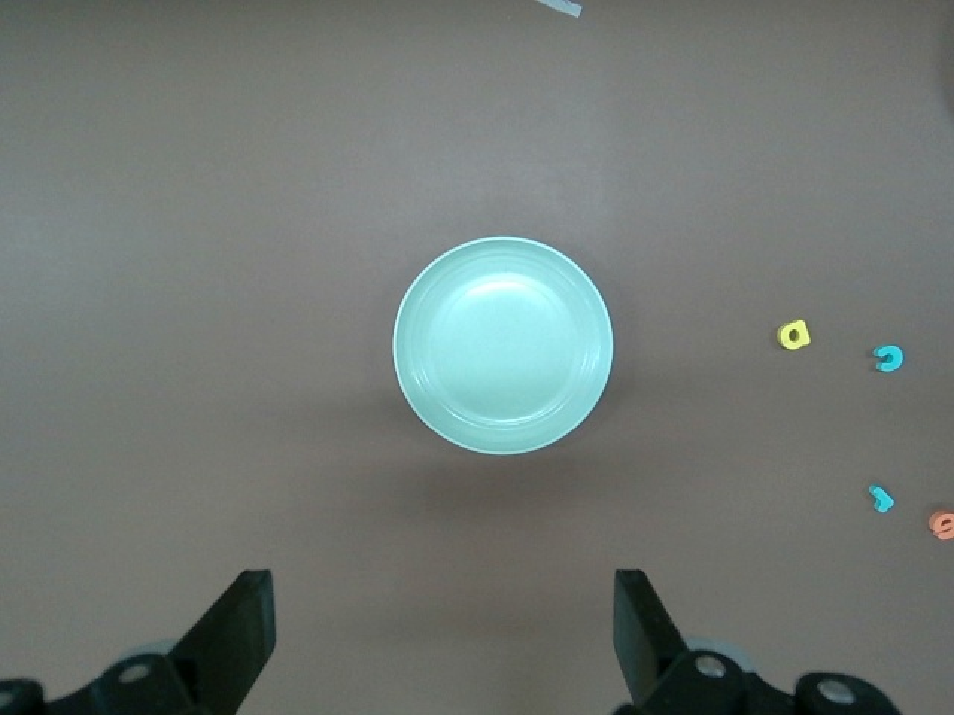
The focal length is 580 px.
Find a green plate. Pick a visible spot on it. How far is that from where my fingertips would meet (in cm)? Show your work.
Where the fingertips would meet: at (445, 582), depth ≈ 16.4 cm
Green plate: at (501, 326), depth ≈ 53.3 cm
Ahead = object depth − fingertip depth = 53.3 − 16.4 = 36.9 cm
Right of the fingertips ≈ 2.9 cm
Down from the fingertips ≈ -9.6 cm
Straight-line distance = √(ahead² + right² + down²) = √(36.9² + 2.9² + (-9.6)²) = 38.2 cm
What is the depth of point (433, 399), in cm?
53.7
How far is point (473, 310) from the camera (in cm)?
53.1
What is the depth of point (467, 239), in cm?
52.9
